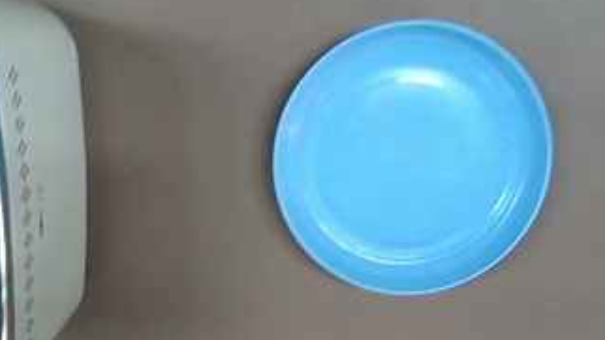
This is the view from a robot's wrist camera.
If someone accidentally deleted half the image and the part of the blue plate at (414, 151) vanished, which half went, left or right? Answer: right
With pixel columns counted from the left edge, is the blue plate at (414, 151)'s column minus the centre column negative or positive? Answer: positive
